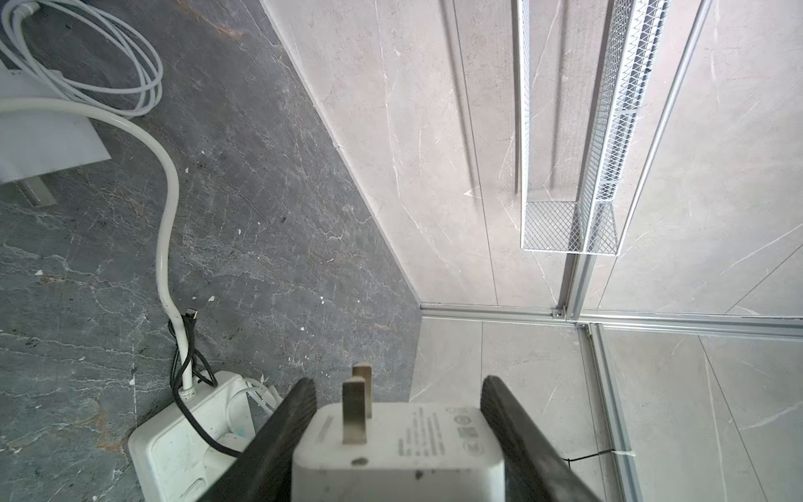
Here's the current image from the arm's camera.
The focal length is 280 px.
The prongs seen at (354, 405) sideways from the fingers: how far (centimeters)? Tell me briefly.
1.2 centimeters left.
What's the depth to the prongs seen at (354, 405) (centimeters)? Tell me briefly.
Roughly 7.1 centimeters.
